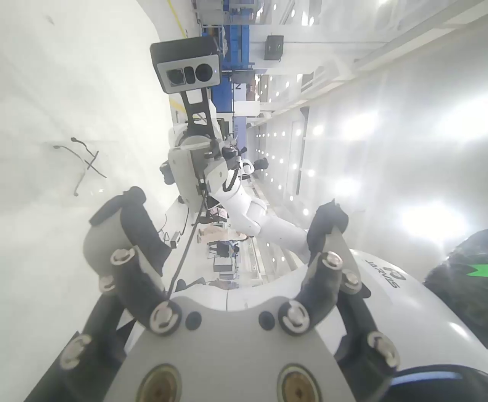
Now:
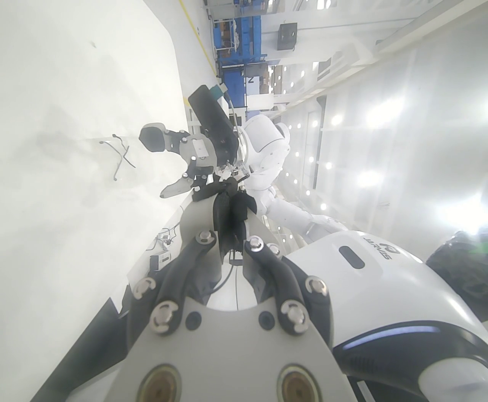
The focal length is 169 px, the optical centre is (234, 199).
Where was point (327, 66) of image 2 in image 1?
[310, 79]
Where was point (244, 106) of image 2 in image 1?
[232, 111]
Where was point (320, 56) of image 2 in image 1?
[304, 69]
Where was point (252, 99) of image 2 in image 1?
[239, 105]
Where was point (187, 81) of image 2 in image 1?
hidden
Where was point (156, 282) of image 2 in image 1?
moved
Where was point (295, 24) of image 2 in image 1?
[281, 37]
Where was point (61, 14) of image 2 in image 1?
out of view
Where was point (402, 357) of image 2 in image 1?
out of view
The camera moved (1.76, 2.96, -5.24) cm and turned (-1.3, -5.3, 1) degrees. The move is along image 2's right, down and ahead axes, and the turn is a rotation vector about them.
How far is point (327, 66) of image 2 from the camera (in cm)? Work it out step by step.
Match in image 1: (310, 79)
Lens distortion: small
Corrected for the turn = (310, 79) rotated by (1.3, 5.3, -1) degrees = (329, 66)
Shift in x = 329 - 327 = 2 px, too small to triangulate
Estimated depth: about 480.4 cm
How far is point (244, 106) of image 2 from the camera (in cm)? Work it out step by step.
Match in image 1: (232, 111)
Lens distortion: small
Corrected for the turn = (232, 111) rotated by (1.3, 5.3, -1) degrees = (246, 106)
Shift in x = 246 - 244 = 2 px, too small to triangulate
Estimated depth: about 538.4 cm
